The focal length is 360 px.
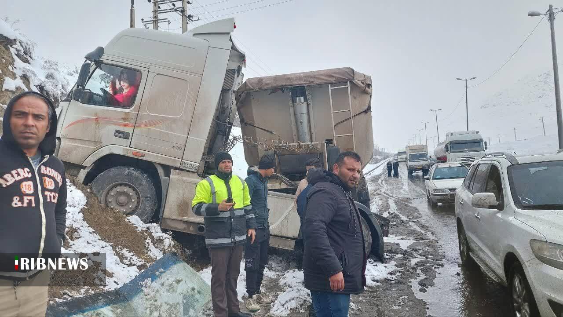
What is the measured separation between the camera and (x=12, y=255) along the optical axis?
184cm

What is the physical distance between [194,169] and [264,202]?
5.92 feet

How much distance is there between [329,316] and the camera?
8.34ft

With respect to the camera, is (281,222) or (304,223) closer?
(304,223)

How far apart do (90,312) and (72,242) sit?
5.22 ft

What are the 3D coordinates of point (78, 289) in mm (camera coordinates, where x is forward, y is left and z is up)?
(3588, 2026, -1301)

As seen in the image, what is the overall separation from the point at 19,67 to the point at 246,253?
11.7 m

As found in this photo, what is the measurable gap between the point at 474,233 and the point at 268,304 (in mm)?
2860

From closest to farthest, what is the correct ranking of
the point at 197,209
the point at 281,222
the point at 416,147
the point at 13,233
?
the point at 13,233 < the point at 197,209 < the point at 281,222 < the point at 416,147

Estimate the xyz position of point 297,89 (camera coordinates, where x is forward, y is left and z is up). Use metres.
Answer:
(6.71, -0.30, 1.29)

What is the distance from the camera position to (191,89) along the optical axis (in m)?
6.00

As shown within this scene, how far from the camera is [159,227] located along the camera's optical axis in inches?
225

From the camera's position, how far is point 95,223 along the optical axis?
15.8ft

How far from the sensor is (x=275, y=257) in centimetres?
625

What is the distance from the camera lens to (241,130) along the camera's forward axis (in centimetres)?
723

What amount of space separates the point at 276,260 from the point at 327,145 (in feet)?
7.42

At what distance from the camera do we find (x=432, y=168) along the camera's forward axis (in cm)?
1409

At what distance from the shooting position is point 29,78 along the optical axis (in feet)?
39.0

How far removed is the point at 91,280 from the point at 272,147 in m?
3.87

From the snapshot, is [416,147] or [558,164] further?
[416,147]

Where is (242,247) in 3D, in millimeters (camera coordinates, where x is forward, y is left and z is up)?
(3861, 422, -957)

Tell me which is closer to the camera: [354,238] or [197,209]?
[354,238]

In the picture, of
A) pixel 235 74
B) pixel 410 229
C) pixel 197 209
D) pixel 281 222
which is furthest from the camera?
pixel 410 229
